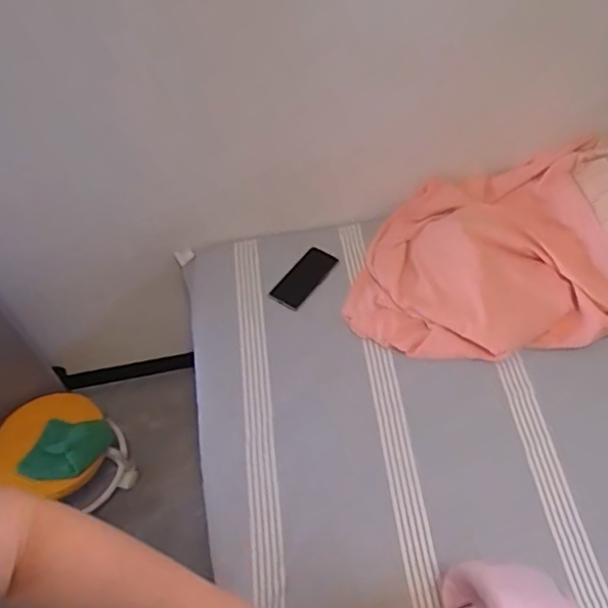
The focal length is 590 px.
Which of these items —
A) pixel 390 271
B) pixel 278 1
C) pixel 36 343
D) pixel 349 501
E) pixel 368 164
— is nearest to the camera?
pixel 278 1

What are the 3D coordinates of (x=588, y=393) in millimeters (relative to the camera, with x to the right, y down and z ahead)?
(520, 164, 1076)

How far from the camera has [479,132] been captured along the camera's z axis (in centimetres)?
111.2

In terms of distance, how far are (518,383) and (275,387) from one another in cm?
45.1

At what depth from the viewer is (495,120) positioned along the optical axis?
3.571ft

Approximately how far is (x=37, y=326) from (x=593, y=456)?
1213 millimetres

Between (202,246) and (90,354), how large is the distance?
1.574 feet

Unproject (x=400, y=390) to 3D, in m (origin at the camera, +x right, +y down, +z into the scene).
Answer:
(0.181, 0.162, 1.099)

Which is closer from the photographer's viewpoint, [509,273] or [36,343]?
[509,273]

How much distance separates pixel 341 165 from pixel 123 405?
93.9 centimetres

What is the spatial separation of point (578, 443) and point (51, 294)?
1.123 metres

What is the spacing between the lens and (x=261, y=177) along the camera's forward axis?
1060 mm

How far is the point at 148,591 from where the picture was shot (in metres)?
0.394

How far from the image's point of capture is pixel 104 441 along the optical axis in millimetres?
1297

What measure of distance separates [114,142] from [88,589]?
2.189ft

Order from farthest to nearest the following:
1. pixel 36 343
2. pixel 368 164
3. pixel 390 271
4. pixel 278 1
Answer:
pixel 36 343, pixel 390 271, pixel 368 164, pixel 278 1

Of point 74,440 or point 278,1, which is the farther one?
point 74,440

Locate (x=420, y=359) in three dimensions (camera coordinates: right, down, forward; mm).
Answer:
(218, 105, 1102)

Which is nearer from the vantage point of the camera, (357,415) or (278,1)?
(278,1)

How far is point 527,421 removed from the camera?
1.039 m

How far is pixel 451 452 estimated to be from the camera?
106.5cm

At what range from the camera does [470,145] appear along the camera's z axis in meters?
1.140

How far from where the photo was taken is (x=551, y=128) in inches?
45.49
